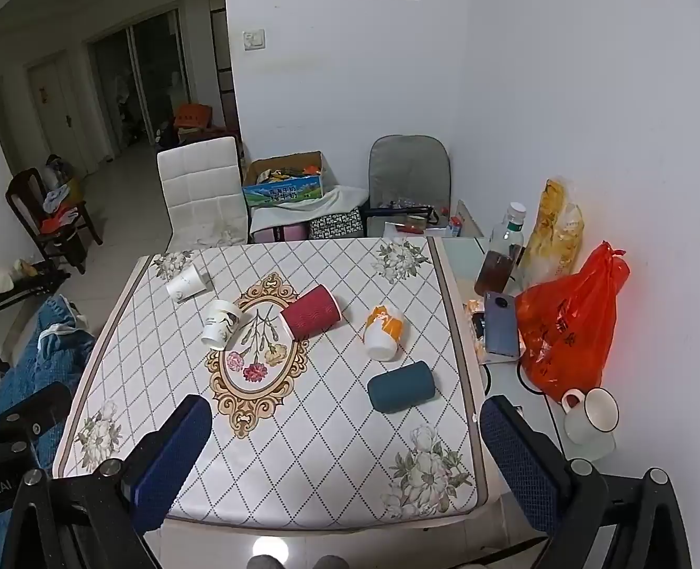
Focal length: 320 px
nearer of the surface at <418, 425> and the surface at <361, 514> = the surface at <361, 514>
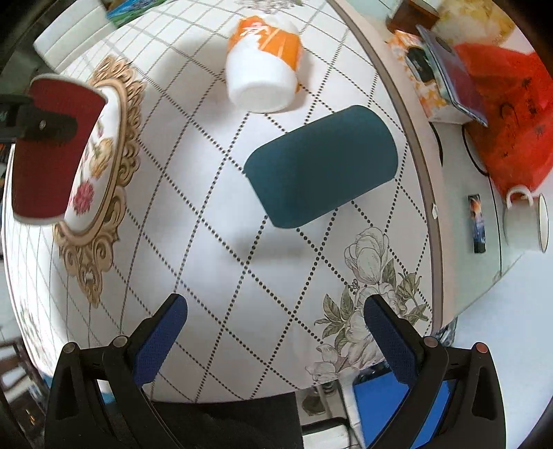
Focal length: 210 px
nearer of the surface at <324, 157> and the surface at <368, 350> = the surface at <324, 157>
